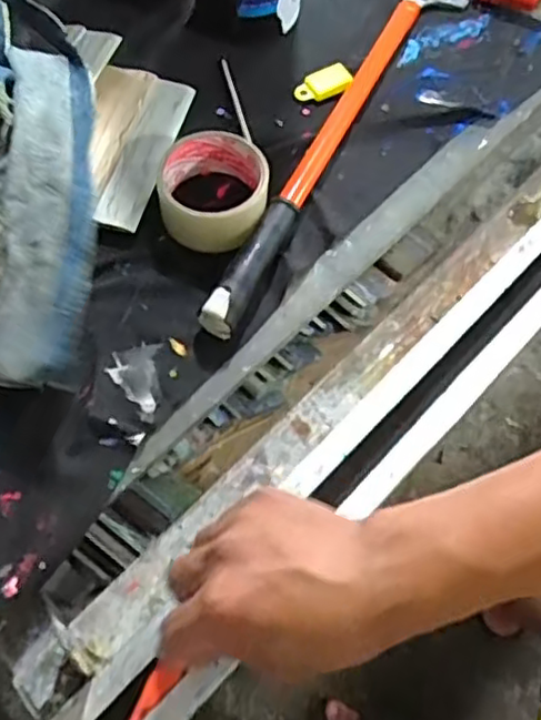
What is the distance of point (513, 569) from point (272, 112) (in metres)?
0.432

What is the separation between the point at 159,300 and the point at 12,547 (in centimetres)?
19.9

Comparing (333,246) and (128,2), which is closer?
(333,246)

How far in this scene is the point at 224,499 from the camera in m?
0.506

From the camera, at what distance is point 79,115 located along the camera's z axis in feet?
1.767

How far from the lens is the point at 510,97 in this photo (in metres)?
0.654

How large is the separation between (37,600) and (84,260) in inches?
9.02

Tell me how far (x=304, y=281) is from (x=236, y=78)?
23.6 cm

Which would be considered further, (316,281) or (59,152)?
(316,281)

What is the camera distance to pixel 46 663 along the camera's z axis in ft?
1.517

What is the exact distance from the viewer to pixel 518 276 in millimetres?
554

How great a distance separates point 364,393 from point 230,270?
130 mm

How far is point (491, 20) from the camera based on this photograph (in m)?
0.695

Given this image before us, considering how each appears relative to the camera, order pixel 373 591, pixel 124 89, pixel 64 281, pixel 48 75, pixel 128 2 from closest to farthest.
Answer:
pixel 373 591 < pixel 64 281 < pixel 48 75 < pixel 124 89 < pixel 128 2

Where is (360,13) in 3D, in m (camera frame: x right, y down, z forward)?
(0.096, -0.360, 0.719)

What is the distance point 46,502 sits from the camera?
0.492 meters

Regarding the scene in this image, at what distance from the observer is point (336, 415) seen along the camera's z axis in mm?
536

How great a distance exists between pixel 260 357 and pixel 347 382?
6.4cm

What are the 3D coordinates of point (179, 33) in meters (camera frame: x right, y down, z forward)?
(-0.093, -0.338, 0.701)

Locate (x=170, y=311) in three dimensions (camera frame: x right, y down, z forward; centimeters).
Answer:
(-7.7, -3.8, 55.6)

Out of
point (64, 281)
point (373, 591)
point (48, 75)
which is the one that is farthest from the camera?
point (48, 75)

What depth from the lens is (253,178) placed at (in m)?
0.594

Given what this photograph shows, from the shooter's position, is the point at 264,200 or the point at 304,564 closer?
the point at 304,564
